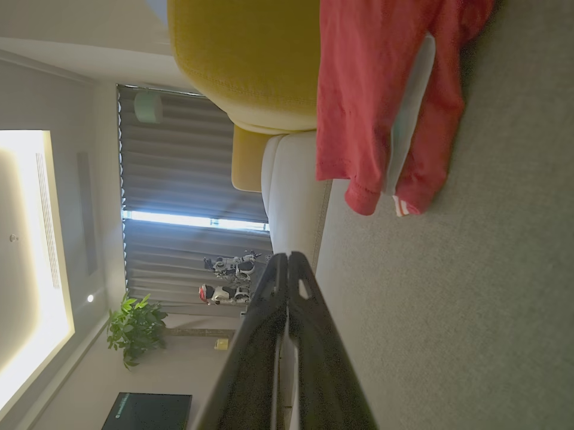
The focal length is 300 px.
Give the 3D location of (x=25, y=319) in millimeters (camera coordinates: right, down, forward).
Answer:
(-2291, 913, 2430)

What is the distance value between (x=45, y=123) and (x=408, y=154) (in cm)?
337.2

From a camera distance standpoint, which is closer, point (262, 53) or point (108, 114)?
point (262, 53)

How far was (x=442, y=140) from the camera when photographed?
177 mm

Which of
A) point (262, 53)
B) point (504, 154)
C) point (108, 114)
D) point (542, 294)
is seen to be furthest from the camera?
point (108, 114)

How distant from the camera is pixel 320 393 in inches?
2.27

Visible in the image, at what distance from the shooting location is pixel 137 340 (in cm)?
321.2

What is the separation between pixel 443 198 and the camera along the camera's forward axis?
18.2 cm

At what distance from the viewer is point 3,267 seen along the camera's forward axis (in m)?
2.215

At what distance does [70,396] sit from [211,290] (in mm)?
1809

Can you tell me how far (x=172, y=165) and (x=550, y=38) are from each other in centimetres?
391.5

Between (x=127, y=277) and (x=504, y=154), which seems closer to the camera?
(x=504, y=154)

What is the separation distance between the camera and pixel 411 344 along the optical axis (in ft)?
0.637

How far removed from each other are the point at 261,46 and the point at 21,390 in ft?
10.891

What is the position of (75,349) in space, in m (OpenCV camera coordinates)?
(-2.324, 1.471, 3.062)

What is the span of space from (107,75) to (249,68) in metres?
2.927

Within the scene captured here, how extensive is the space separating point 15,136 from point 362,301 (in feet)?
10.020

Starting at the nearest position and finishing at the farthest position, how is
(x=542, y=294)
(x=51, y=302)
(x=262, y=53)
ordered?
(x=542, y=294)
(x=262, y=53)
(x=51, y=302)

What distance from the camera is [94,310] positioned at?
3.486 m

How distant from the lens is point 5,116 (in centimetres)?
219.8

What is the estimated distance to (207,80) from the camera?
0.550 m

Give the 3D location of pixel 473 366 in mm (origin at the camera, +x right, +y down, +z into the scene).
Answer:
(98, 80, 147)
